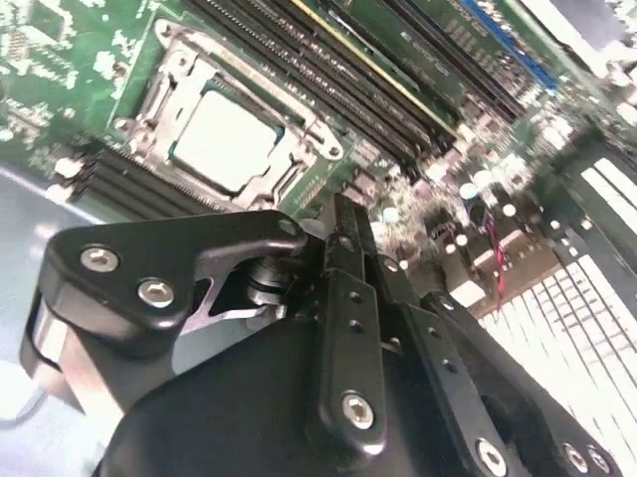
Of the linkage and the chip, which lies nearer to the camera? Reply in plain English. Between the linkage and the chip, the one closer to the camera is the linkage.
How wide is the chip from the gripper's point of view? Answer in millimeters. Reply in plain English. A grasp on the chip requires a jaw opening of about 44 millimeters.
